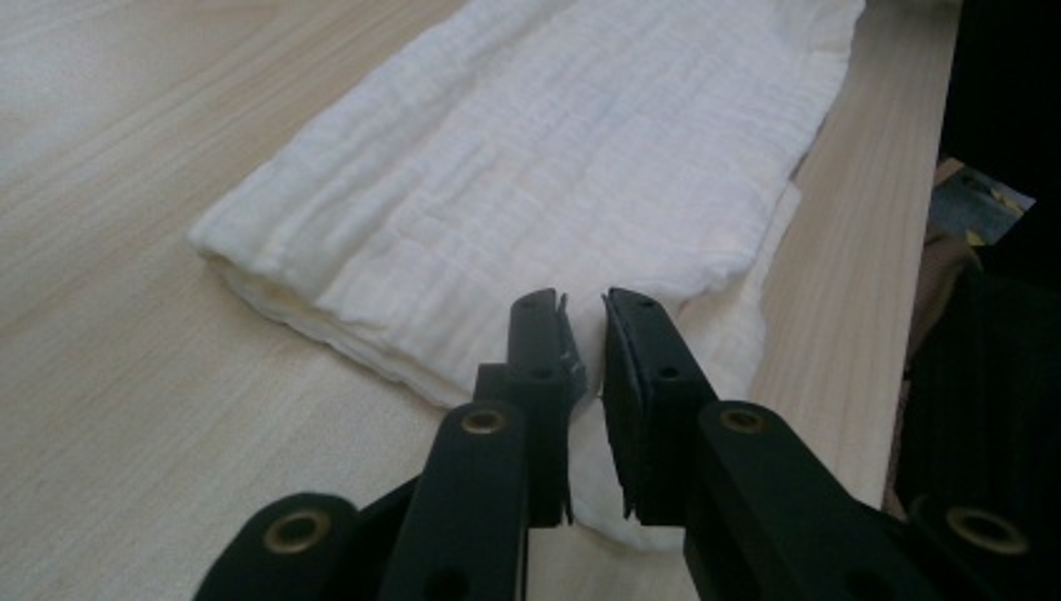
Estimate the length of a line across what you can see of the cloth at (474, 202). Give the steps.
Actual span ≈ 17.5 cm
Edge pixels: (221, 202), (779, 202)
Apparent span = 779 − 221 = 558 px
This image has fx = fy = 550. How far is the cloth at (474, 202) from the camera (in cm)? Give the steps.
Depth = focal length × actual span / apparent span = 550 × 17.5 / 558 = 17.2 cm
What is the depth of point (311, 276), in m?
0.137
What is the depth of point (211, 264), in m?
0.133
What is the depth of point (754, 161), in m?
0.199
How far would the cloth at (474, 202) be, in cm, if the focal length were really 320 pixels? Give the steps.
Depth = focal length × actual span / apparent span = 320 × 17.5 / 558 = 10.0 cm
